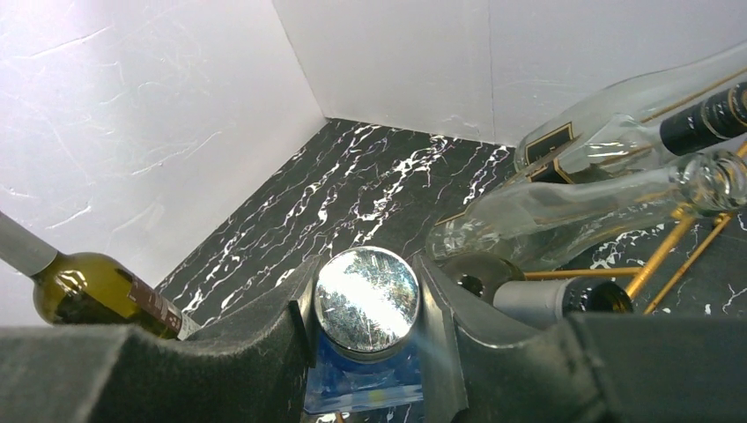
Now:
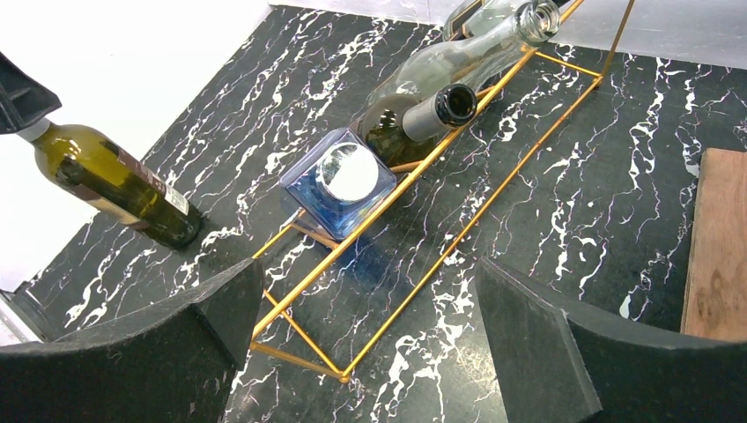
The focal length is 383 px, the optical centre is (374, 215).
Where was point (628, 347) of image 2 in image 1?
on the gripper
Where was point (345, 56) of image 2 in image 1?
[400, 174]
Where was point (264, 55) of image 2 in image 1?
[314, 167]
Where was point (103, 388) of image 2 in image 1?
on the gripper
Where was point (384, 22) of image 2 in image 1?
[443, 139]
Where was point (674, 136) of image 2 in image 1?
out of view
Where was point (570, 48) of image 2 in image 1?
hidden
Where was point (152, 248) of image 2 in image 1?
hidden
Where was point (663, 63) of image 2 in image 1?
out of view
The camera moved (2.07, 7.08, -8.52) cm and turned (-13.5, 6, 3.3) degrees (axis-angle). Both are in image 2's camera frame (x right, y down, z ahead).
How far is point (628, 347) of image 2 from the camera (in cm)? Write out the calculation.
In image 1: it moves with the camera, so can't triangulate
Depth ≈ 6.1 cm
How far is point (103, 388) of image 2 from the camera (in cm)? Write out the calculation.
In image 1: it moves with the camera, so can't triangulate
Depth ≈ 6.0 cm
